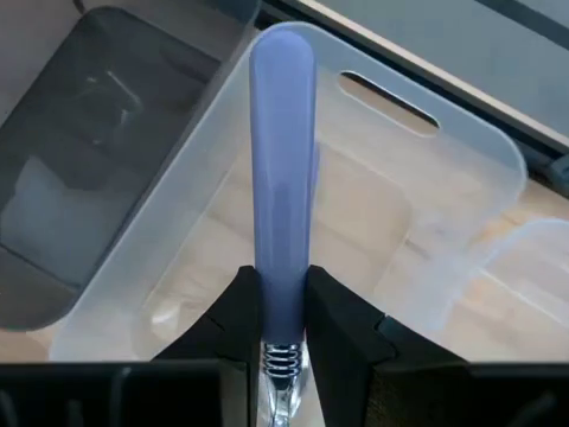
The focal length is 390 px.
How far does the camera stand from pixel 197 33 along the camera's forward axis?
0.257m

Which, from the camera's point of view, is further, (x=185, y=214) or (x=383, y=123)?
(x=383, y=123)

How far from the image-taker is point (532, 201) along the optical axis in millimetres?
263

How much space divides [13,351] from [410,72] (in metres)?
0.300

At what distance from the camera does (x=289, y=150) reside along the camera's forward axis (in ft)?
0.298

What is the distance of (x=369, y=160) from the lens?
25.7 centimetres

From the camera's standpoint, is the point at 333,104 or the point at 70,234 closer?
the point at 70,234

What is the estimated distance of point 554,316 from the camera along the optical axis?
25.1 centimetres

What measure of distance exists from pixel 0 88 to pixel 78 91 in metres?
0.052

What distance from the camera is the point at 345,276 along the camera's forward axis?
24.0 centimetres

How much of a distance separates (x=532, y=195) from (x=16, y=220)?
12.99 inches

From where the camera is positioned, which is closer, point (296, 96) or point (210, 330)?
point (210, 330)

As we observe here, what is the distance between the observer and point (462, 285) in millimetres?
248

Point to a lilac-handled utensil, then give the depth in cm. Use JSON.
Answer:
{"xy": [281, 178], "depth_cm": 9.3}

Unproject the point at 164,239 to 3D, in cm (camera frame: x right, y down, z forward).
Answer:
(-7.4, 1.6, 23.0)

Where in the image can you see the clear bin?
(432, 225)

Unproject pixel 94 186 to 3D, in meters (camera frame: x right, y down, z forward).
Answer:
(-0.120, -0.017, 0.233)

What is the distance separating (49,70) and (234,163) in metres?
0.139

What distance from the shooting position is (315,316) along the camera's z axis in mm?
89
